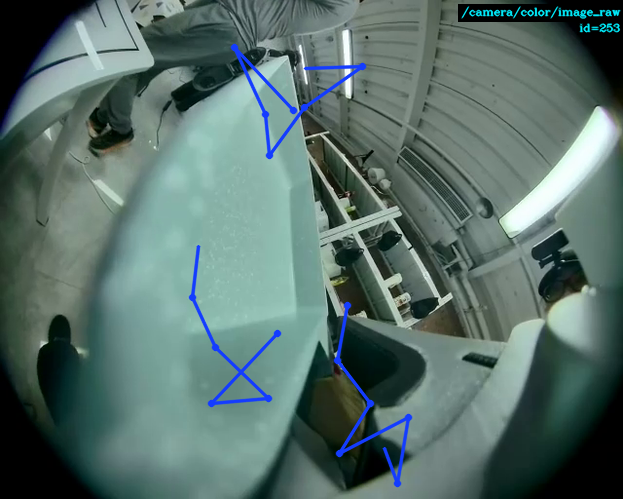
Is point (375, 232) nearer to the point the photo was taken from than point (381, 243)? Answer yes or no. no
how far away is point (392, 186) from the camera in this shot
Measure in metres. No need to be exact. ~2.1 metres
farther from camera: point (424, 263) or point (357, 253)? point (424, 263)
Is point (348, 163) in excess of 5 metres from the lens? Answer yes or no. no
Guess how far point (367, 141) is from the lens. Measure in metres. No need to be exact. ~2.6 metres
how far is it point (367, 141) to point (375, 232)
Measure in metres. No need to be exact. ~2.2 metres
